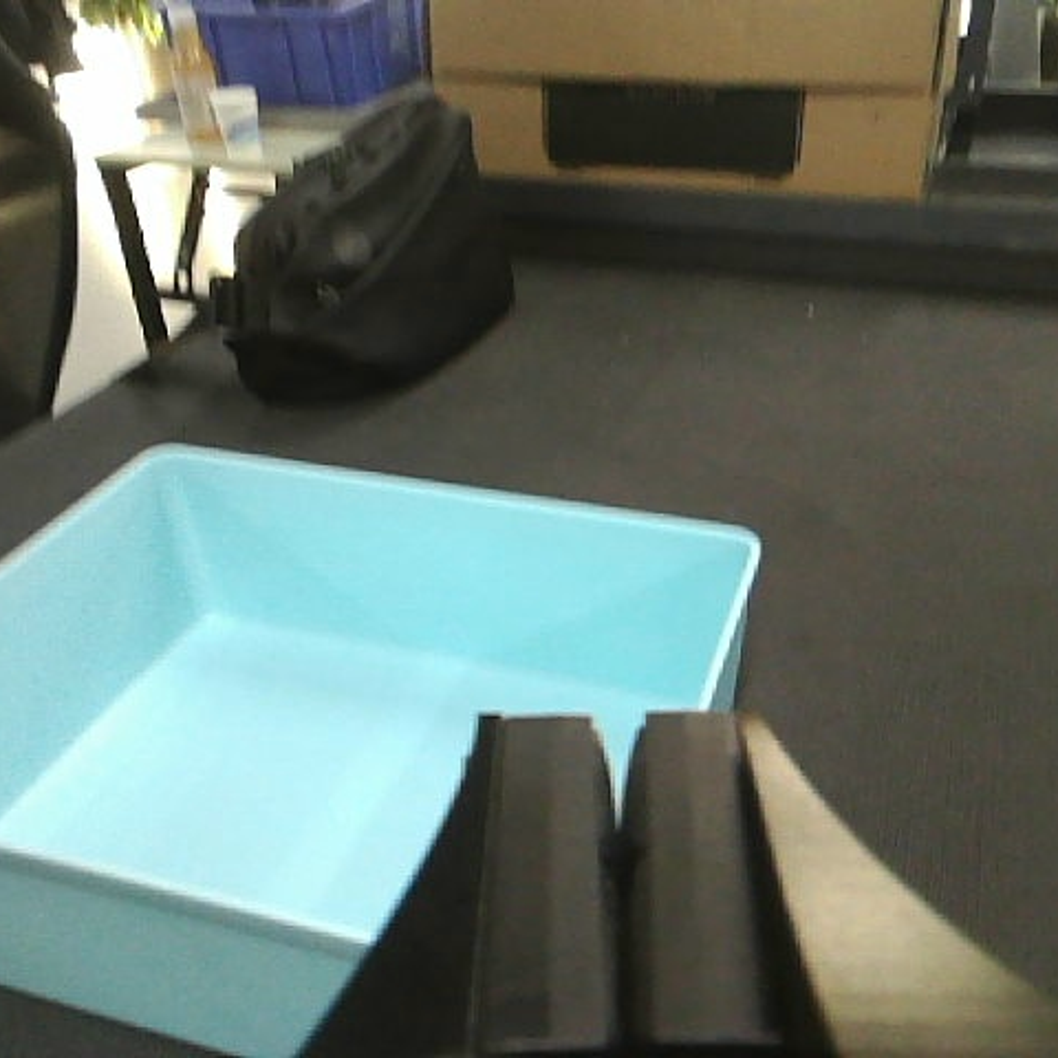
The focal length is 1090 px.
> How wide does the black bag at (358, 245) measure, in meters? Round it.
0.19 m
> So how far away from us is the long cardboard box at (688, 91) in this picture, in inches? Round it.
42 in
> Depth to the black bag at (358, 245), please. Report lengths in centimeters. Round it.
83 cm
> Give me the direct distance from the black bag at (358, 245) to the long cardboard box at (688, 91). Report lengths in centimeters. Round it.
42 cm
